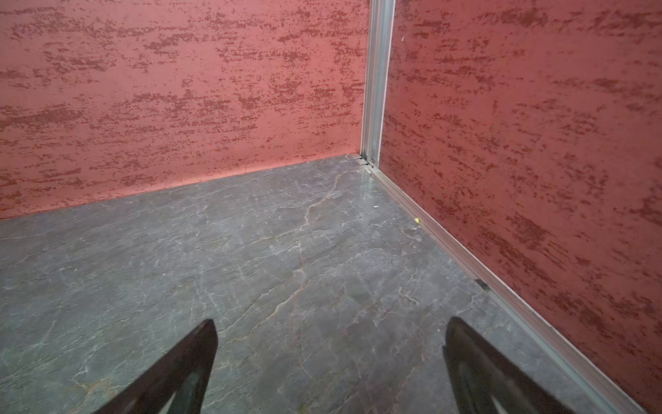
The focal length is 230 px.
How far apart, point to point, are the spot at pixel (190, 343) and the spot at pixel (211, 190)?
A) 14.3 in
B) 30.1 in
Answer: A
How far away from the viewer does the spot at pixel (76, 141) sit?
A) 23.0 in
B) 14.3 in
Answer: B
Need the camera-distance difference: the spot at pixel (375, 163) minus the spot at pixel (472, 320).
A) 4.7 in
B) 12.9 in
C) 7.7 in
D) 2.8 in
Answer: B
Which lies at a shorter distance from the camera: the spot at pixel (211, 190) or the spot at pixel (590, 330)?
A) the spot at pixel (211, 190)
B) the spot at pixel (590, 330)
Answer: B
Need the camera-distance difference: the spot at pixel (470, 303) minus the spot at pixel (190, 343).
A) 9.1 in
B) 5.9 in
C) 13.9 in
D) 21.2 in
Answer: B
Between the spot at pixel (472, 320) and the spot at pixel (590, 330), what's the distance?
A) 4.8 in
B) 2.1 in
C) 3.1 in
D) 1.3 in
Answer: A
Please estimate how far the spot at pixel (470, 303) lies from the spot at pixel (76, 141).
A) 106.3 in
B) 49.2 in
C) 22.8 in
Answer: C
